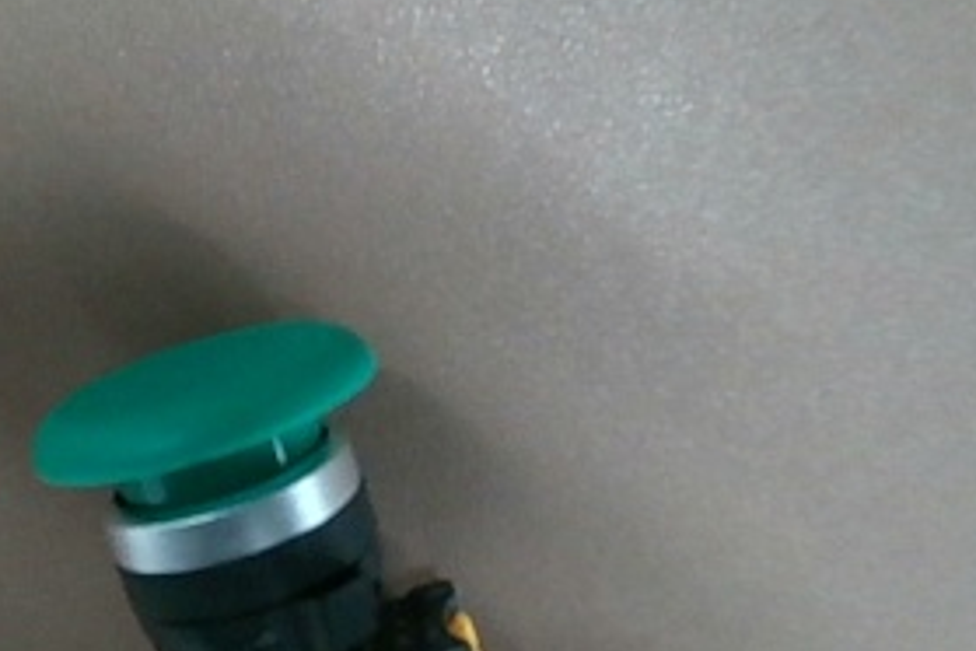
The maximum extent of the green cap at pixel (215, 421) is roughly 4 centimetres.
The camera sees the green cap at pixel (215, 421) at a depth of 14 centimetres.
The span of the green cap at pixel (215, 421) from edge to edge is 2 centimetres.
